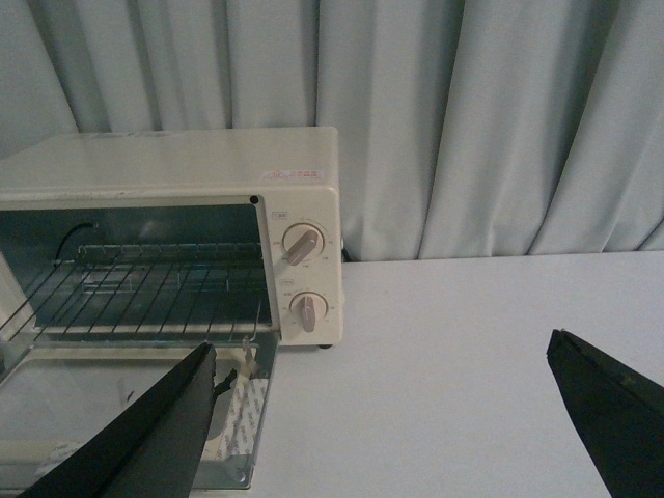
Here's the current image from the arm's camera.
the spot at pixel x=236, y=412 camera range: 40 centimeters.
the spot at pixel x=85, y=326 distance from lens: 44 centimeters.
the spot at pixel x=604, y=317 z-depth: 51 centimeters.
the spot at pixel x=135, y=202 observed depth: 35 centimeters.
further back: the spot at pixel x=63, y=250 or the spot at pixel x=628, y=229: The spot at pixel x=628, y=229.
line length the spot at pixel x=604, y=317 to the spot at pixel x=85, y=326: 61 centimeters.
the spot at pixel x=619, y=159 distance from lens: 52 centimeters.
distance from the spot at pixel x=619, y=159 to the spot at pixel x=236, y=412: 55 centimeters.
